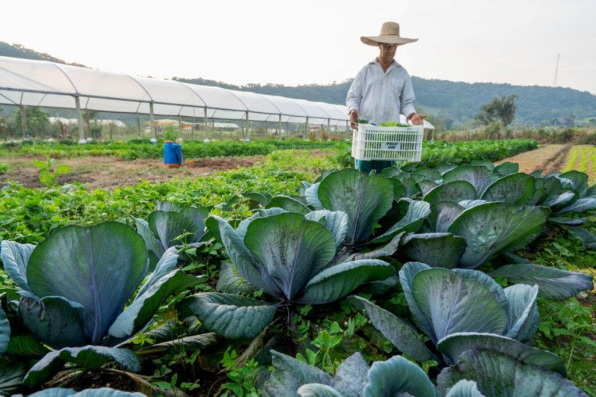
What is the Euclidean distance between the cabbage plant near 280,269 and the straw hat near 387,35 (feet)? 8 ft
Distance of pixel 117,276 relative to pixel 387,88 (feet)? 9 ft
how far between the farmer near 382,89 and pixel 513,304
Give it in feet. 8 ft
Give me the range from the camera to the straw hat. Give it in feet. 11 ft
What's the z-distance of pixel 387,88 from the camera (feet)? 11 ft
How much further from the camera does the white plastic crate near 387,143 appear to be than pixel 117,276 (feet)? 5 ft
